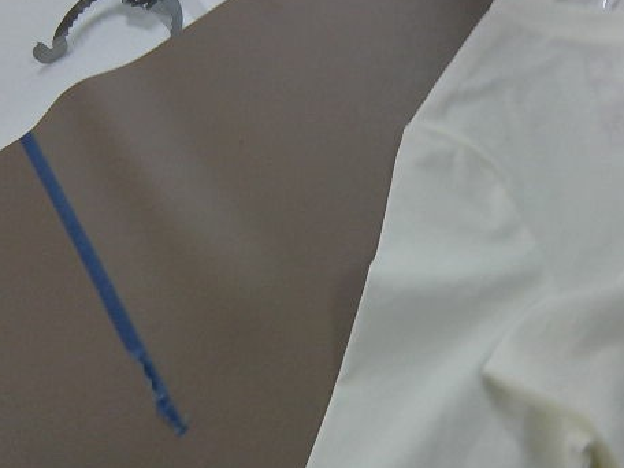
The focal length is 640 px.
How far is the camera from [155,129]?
17.80 inches

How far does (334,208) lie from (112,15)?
0.410 meters

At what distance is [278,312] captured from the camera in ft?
1.213

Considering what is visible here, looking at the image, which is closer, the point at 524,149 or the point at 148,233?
the point at 524,149

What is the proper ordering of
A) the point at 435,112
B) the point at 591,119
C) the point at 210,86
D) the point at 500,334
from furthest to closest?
1. the point at 210,86
2. the point at 435,112
3. the point at 591,119
4. the point at 500,334

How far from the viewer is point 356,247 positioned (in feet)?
1.235

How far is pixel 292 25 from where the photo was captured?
46.6cm

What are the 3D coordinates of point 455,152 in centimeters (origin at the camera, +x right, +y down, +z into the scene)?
(8.8, -5.0, 38.7)

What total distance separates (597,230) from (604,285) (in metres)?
0.033

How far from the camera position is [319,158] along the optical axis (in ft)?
1.346

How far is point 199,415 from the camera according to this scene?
0.354 m

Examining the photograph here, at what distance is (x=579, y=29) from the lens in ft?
1.331

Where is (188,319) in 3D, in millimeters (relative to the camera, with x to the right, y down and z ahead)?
(-73, 51, 381)

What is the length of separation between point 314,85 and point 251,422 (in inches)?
8.89

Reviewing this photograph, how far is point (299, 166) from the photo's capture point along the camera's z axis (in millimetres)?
411

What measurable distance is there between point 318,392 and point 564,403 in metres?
0.128

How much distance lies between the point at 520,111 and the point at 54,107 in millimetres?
330

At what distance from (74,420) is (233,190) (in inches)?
6.53

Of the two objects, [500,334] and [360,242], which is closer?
[500,334]

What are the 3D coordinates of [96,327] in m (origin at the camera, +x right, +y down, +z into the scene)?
(-0.131, 0.057, 0.393)

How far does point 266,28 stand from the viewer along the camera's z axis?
470mm

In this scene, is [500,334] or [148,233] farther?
[148,233]

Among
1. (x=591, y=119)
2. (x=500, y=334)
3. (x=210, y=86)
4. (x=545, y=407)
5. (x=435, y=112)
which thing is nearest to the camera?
(x=545, y=407)
